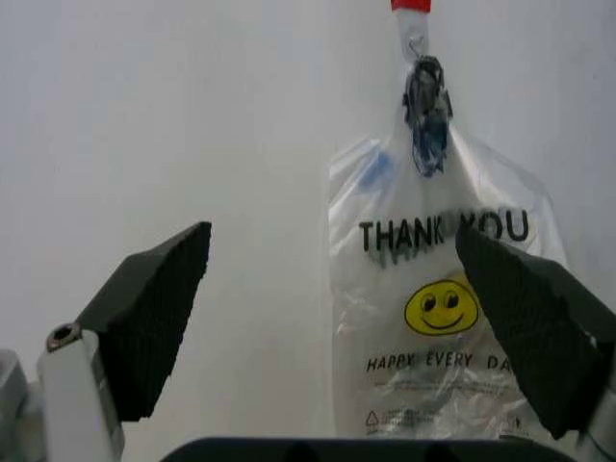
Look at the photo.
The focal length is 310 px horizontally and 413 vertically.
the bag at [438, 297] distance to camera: 43.9 centimeters.
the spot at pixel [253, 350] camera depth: 42.9 centimeters.
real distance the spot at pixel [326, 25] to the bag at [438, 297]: 31.9 centimeters.
